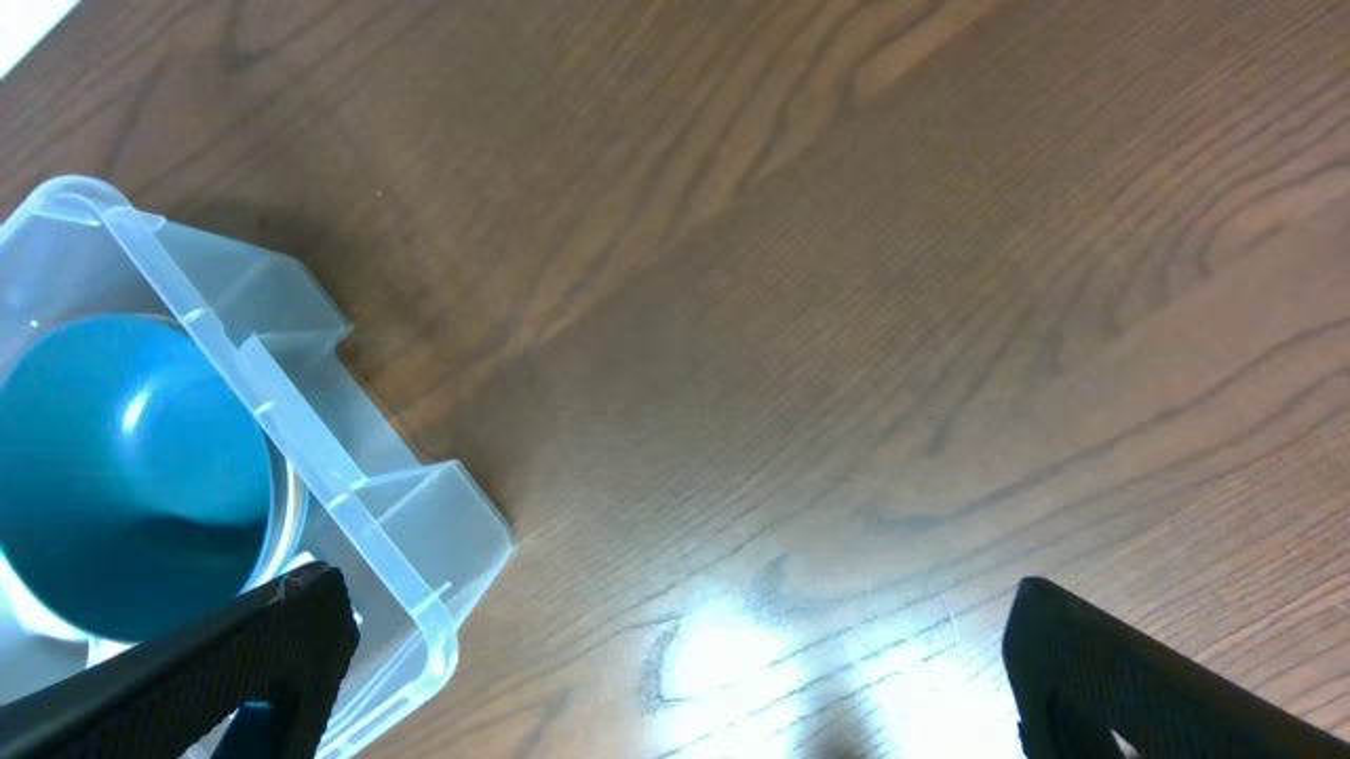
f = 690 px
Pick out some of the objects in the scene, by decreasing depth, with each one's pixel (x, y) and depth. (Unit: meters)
blue cup: [138, 488]; 0.405 m
clear plastic bin: [416, 547]; 0.306 m

